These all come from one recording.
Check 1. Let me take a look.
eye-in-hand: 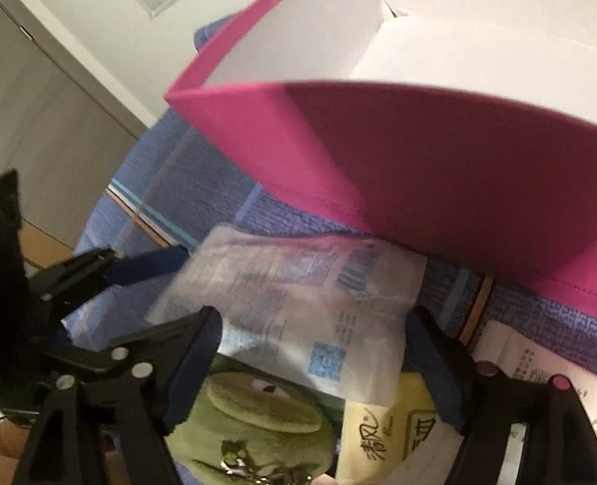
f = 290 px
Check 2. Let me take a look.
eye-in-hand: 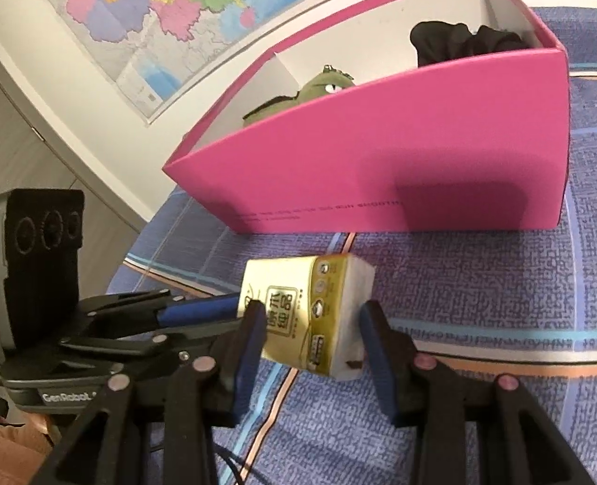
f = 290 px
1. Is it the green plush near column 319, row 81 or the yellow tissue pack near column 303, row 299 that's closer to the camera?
the yellow tissue pack
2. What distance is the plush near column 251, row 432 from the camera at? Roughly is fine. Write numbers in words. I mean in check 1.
four inches
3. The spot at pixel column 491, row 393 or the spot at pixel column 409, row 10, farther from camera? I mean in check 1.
the spot at pixel column 409, row 10
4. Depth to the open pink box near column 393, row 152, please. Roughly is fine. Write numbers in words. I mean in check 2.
four inches
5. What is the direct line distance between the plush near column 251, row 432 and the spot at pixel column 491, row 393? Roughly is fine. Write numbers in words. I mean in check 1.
four inches
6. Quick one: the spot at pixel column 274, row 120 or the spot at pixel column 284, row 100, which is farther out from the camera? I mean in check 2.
the spot at pixel column 284, row 100
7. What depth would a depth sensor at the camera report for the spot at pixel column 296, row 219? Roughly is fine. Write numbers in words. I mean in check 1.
seven inches
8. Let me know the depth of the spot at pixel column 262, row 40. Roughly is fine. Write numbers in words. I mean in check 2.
fourteen inches
